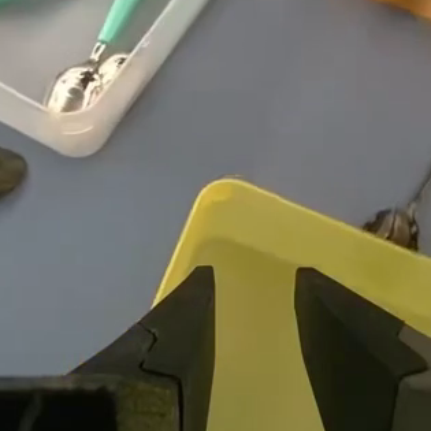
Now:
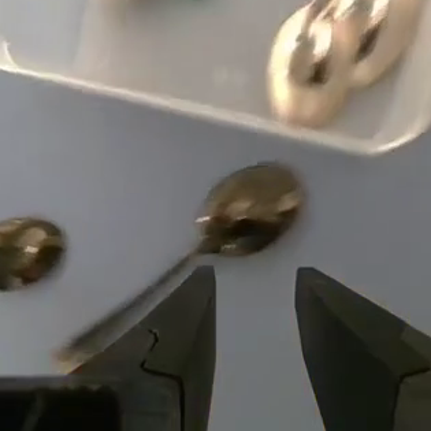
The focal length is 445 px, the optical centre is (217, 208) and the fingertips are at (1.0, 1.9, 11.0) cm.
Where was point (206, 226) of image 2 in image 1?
out of view
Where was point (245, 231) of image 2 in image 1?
out of view
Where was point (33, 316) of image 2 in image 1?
out of view
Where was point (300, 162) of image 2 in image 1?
[32, 153]
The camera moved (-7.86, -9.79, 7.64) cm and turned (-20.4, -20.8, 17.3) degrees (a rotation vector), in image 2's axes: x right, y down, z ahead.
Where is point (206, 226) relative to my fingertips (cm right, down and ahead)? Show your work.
In image 1: out of view, so can't triangulate
Depth by eye ≈ 22.5 cm
Right of the camera = (x - centre x) · depth / focal length = (206 - 217) · 22.5 / 445 = -0.6 cm
Down from the camera = (y - centre y) · depth / focal length = (226 - 208) · 22.5 / 445 = 0.9 cm
Offset = (right, down, depth) - fingertips = (-0.6, 0.9, 22.5) - (1.0, 1.9, 11.0) = (-1.6, -1.0, 11.5) cm
Would closing now pinch that exact spot? no
